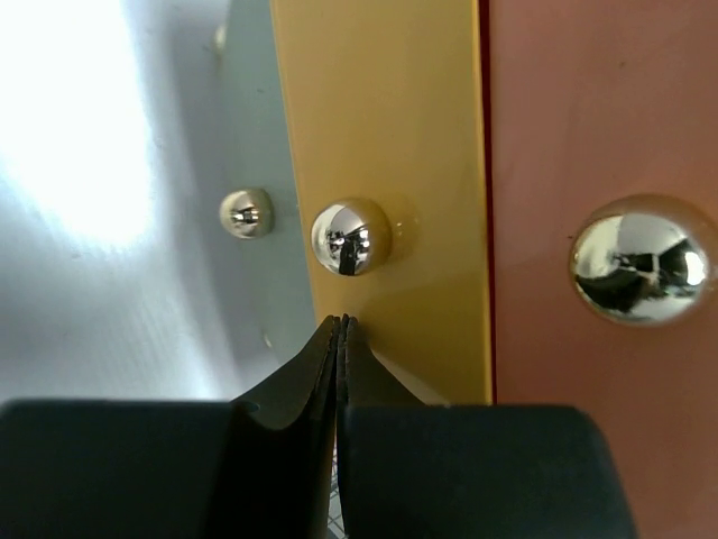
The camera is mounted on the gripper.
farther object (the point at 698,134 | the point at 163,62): the point at 163,62
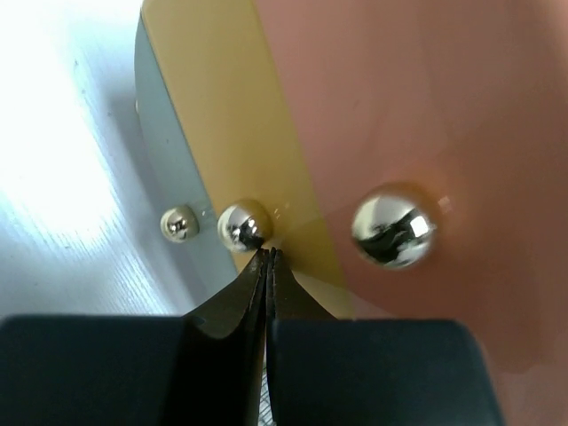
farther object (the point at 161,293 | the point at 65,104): the point at 161,293
